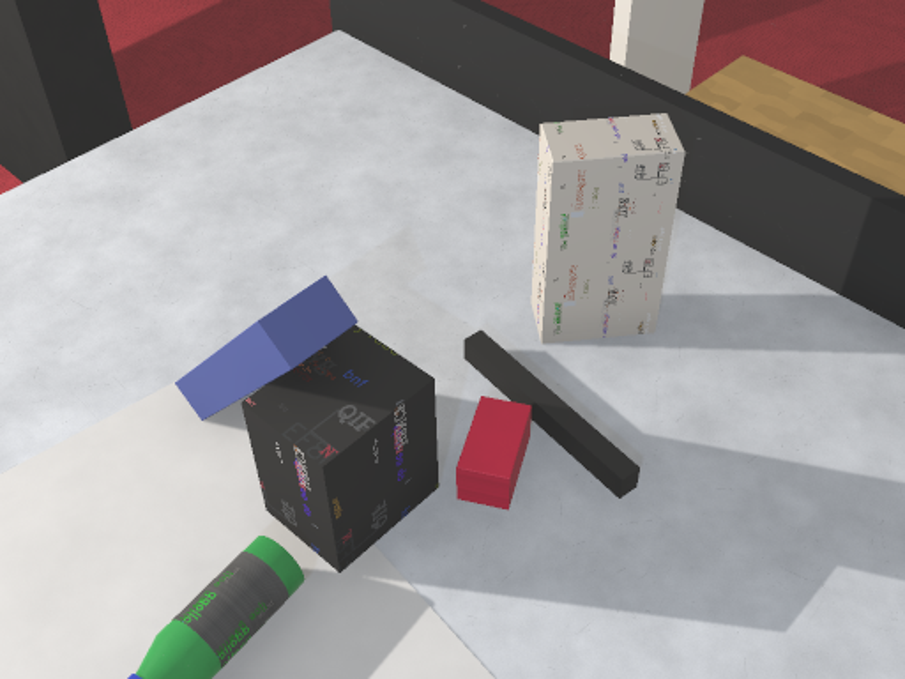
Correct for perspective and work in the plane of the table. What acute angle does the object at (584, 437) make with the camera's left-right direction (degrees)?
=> approximately 52°
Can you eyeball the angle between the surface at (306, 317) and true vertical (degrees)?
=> approximately 49°
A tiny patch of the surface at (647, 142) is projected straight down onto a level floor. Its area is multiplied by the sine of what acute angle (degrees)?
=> approximately 90°
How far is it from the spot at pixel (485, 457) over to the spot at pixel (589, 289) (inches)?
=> approximately 7 inches
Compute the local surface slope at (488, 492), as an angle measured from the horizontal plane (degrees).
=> approximately 90°
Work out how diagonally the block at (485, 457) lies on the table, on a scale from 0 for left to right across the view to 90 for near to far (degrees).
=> approximately 74°
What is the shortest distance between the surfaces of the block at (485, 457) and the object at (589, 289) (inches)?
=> approximately 4 inches
